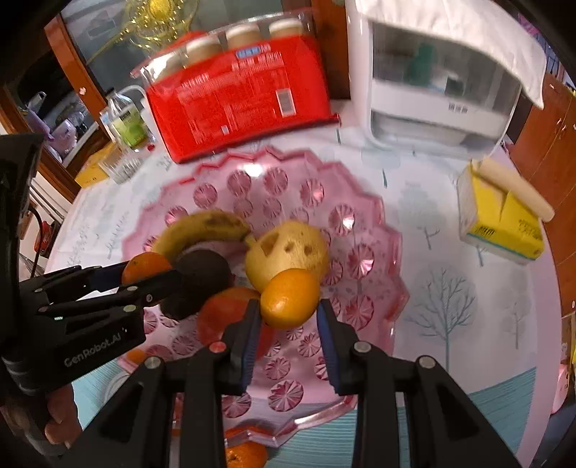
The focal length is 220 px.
Q1. Of the pear and the smaller orange near (289,298), is the smaller orange near (289,298) the one that isn't nearer the camera?
[1] yes [2] no
A1. [2]

Q2. Switching sharp focus from the pear to the smaller orange near (289,298), should the focus distance move farther or nearer?
[1] farther [2] nearer
A2. [2]

